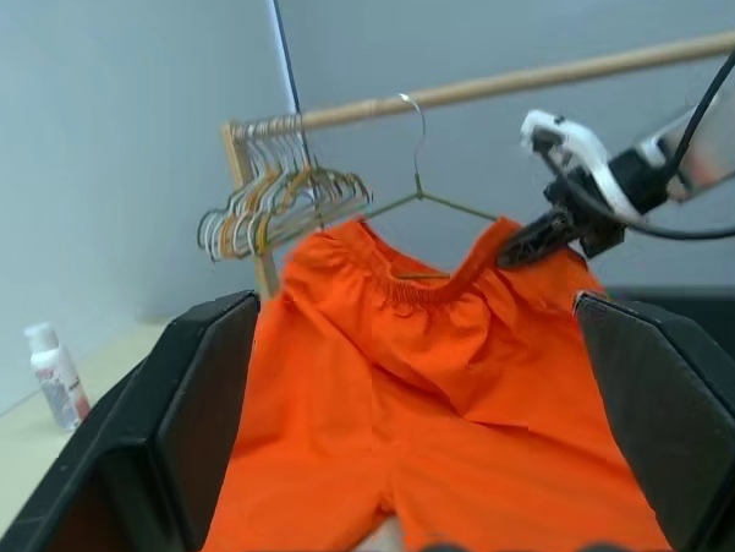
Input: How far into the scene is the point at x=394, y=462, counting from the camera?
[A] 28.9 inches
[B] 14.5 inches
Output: [B]
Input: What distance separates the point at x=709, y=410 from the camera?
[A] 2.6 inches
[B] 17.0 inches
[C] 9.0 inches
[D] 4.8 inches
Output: [A]
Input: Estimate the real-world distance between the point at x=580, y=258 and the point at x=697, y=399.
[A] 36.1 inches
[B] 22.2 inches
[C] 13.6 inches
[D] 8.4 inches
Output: [C]
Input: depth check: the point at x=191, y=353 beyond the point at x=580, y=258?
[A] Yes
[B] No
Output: [B]
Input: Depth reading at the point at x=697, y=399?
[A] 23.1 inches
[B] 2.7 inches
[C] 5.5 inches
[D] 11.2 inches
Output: [B]
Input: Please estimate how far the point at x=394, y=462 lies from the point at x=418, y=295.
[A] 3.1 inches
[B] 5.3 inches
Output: [B]
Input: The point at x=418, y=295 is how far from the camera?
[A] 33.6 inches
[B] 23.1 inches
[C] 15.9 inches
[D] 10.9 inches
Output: [C]
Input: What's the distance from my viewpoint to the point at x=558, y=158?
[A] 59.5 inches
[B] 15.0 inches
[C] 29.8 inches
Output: [B]
